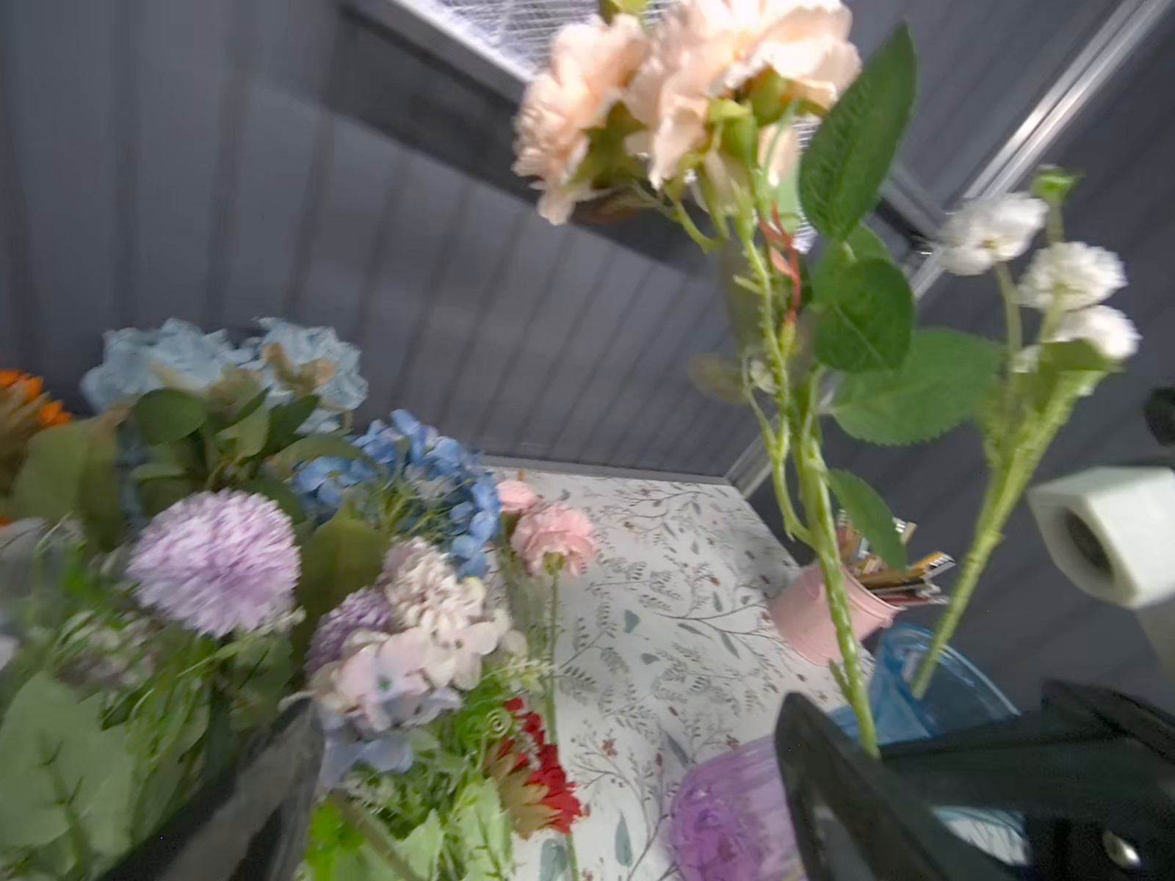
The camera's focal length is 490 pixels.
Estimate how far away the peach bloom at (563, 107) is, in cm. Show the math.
True span ≈ 3.4 cm
Edges: (526, 93), (601, 123)
Span in the image = sqrt((601 - 526)^2 + (123 - 93)^2) = 81 px
Distance = focal length * true span / span in the image = 490 * 3.4 / 81 = 20.6 cm
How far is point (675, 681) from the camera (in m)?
0.480
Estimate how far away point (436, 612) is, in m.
0.257
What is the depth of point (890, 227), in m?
0.655
